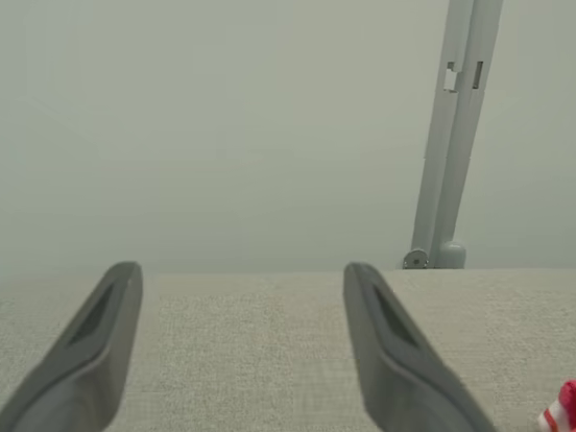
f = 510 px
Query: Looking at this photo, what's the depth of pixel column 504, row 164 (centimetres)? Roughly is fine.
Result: 76 centimetres.
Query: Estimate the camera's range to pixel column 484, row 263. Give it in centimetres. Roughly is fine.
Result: 82 centimetres.
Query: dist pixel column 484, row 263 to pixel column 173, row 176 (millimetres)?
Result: 491 millimetres.
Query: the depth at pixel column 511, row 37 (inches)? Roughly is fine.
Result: 27 inches.
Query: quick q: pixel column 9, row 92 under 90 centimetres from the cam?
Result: Yes.
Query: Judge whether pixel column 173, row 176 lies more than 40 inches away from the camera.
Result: No.
